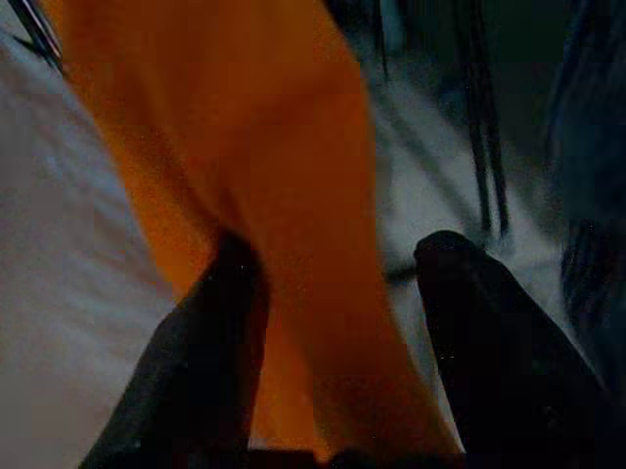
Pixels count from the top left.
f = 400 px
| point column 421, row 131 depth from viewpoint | 93.7 cm |
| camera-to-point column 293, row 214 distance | 7.2 cm |
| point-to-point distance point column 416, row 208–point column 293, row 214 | 79.5 cm |
